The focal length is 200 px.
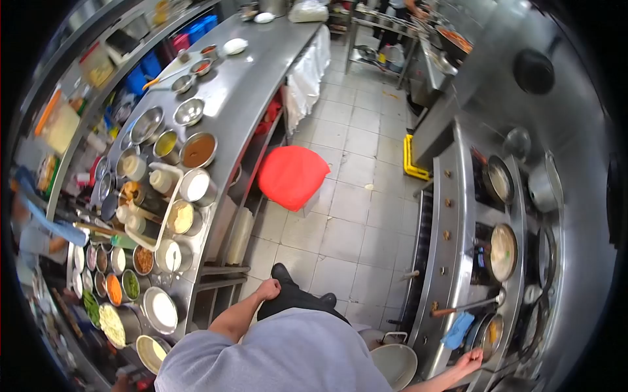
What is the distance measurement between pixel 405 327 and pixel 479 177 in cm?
107.8

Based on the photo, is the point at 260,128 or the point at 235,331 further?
the point at 260,128

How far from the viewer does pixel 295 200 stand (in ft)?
3.53

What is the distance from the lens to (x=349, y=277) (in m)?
1.36

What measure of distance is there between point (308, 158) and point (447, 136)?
34.85 inches

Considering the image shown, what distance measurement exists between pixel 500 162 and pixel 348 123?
4.375ft

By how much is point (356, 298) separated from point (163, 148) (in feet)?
4.85

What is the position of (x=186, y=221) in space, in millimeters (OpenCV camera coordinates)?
(-442, 83, 581)

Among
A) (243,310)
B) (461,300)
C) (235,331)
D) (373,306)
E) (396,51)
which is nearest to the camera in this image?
(235,331)

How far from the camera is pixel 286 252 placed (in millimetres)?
1398

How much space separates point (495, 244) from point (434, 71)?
1273 millimetres

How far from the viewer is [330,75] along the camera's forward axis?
201.1cm

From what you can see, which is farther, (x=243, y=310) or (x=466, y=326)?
(x=466, y=326)

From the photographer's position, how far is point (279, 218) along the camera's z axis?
1.47 m

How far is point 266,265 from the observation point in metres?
1.35

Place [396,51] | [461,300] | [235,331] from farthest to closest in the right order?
[396,51] → [461,300] → [235,331]

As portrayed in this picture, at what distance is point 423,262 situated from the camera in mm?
1192

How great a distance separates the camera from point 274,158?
115.8 cm

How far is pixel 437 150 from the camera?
1145 millimetres

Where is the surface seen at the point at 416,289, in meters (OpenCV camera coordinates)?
(0.687, 0.634, 1.146)

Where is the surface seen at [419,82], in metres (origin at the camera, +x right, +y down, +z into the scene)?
(0.854, -0.952, 1.304)

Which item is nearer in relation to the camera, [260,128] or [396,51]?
[260,128]

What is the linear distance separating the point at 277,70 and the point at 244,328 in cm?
111.6
